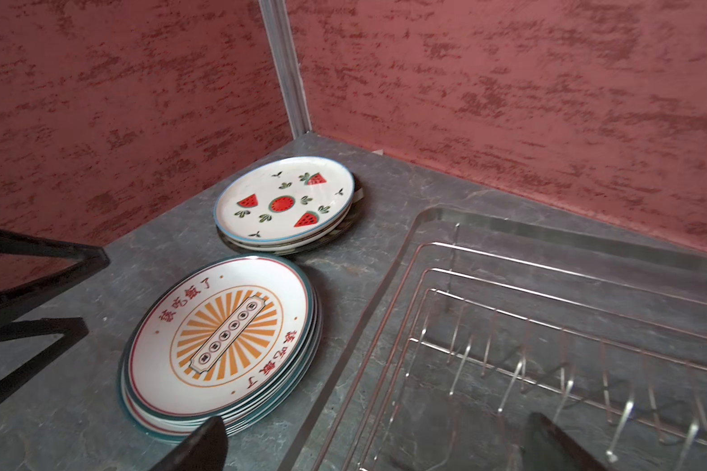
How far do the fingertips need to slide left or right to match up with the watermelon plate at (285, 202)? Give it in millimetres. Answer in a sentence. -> The side offset from the fingertips to the watermelon plate at (285, 202) works out to 123 millimetres left.
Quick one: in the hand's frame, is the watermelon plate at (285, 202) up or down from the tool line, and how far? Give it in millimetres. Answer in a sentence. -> For the arm to point straight at the watermelon plate at (285, 202), its up/down shift in the gripper's own frame is 43 millimetres down.
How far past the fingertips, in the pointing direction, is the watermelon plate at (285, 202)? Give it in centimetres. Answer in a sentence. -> The watermelon plate at (285, 202) lies ahead of the gripper tips, along the gripper axis, by 38.5 centimetres.
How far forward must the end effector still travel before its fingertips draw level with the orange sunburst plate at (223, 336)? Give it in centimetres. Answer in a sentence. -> To be level with the orange sunburst plate at (223, 336), the gripper must still advance 19.2 centimetres.
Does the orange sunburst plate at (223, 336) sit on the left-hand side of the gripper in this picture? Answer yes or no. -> yes
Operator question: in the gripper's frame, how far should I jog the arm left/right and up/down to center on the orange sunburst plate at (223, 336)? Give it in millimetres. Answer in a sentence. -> The in-plane displacement from the gripper axis to the orange sunburst plate at (223, 336) amounts to 151 millimetres left and 121 millimetres down.
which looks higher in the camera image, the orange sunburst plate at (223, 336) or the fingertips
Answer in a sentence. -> The orange sunburst plate at (223, 336) is higher in the camera image.
